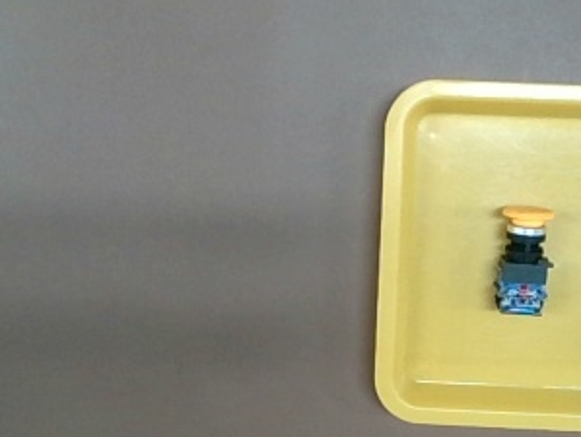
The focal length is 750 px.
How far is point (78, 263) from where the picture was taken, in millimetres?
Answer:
about 620 mm
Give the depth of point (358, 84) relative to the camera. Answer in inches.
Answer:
about 22.8 in
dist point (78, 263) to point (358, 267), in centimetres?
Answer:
about 22.6 cm
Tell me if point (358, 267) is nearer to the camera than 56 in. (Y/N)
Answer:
Y
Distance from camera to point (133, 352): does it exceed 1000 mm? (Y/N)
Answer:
N
